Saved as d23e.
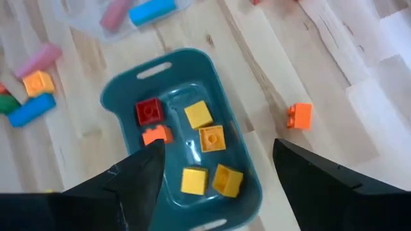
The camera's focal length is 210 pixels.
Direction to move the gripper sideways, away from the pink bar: right.
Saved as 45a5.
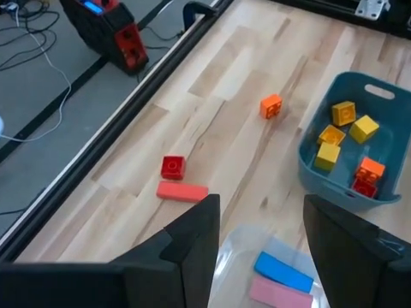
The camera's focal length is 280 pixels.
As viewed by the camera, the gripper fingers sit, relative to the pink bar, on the left.
